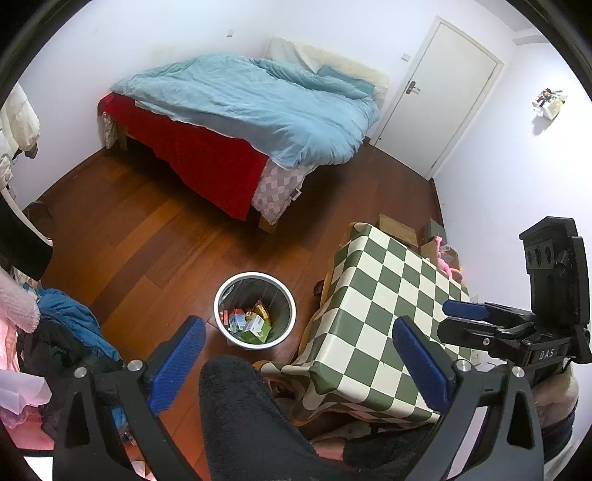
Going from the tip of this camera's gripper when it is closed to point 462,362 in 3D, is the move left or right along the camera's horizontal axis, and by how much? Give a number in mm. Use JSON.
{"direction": "right", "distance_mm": 69}

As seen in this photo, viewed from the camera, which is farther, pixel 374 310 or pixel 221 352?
pixel 221 352

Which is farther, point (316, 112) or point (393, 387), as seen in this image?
point (316, 112)

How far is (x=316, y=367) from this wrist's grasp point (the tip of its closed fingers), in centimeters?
38.8

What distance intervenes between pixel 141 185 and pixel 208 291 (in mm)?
849

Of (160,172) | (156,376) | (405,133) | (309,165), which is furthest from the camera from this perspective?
(405,133)

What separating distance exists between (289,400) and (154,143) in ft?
4.682

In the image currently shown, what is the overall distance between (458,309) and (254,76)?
191.2 centimetres

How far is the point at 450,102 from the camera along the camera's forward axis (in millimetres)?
1739

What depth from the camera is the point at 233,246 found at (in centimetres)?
108.6

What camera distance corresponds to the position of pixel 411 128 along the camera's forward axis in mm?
2195

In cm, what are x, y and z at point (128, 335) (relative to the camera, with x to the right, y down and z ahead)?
(-68.5, 34.0, 67.4)

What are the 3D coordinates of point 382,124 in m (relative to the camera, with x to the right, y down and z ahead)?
(1.032, -1.548, 2.328)

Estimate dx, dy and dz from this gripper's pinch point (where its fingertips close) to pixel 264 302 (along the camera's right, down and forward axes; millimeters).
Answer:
(-123, 156, 683)

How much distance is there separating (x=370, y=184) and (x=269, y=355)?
1646mm

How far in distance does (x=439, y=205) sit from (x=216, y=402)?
2517mm

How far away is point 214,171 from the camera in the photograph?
95.8 centimetres

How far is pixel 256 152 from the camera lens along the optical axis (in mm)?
828

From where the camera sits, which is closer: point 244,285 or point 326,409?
point 326,409

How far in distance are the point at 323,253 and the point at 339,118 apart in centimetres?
81.5

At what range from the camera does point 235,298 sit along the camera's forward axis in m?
0.764

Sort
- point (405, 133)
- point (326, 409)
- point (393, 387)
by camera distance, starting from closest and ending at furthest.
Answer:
1. point (393, 387)
2. point (326, 409)
3. point (405, 133)

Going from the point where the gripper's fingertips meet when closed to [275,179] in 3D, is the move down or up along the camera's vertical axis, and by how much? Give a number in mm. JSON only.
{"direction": "up", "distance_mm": 323}

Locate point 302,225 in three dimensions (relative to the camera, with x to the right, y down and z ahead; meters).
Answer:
(0.023, -0.149, 1.314)

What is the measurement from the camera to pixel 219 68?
4.014 feet

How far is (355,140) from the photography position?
125.7 cm

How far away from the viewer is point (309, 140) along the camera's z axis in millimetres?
724
